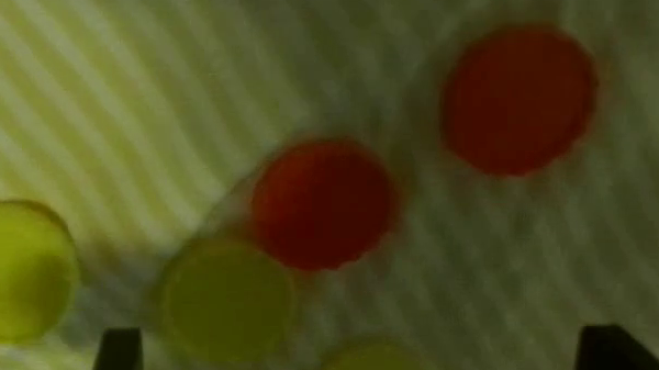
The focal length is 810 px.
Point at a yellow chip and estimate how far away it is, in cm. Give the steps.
Position in the image: (6, 261)
Edges: (7, 201), (7, 343)
Size in the image = 343 - 201 = 142 px
True size ≈ 3.4 cm
Distance from the camera = focal length · true size / size in the image = 810 · 3.4 / 142 = 19.4 cm
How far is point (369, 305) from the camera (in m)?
0.191
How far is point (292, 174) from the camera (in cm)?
17.5
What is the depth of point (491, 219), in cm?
18.2
